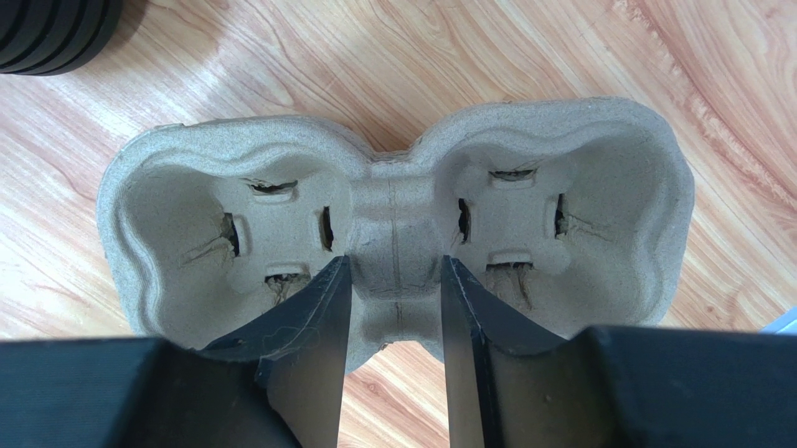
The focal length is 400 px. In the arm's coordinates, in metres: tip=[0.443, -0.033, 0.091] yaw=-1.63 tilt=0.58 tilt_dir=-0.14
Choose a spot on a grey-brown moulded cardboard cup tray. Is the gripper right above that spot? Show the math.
Grey-brown moulded cardboard cup tray: at (538, 188)
Where the gripper would land: (391, 268)
Offset right in the picture ≈ 0.068 m
Offset up in the picture ≈ 0.021 m
Picture right, in the arm's axes = (cos(yaw), sin(yaw)) = (cos(-1.63), sin(-1.63)) = (-0.059, -0.998)
Picture up, in the arm's axes = (-sin(yaw), cos(yaw)) = (0.998, -0.059)
Move = offset right × picture right + offset up × picture up = 0.068 × (-0.059, -0.998) + 0.021 × (0.998, -0.059) = (0.017, -0.069) m
New position = tip + move = (0.443, -0.033) + (0.017, -0.069) = (0.460, -0.102) m
Length of the move = √(0.017² + (-0.069)²) = 0.071 m
Lined up (within 0.02 m)? 0.071 ≥ 0.02, so no
